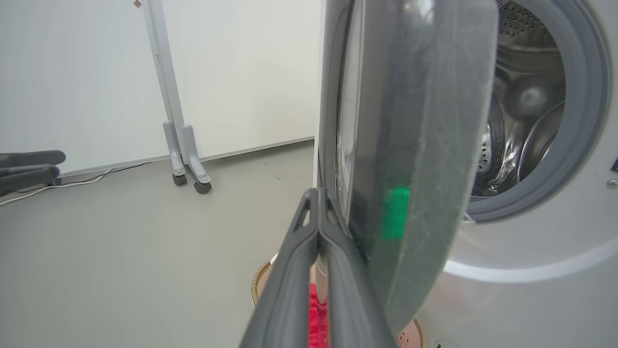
[request] Point <217, 58> — depth?
[reply] about 84.5 cm
[request] Between point <206, 290> and point <207, 110>, how far is it?
[reply] about 65.8 cm
[request] Report the depth value at point <137, 234>.
[reply] about 71.4 cm
[request] distance from camera to point <179, 230>?
[reply] about 73.3 cm
[request] closer one? point <276, 91> / point <206, 290>
[reply] point <206, 290>
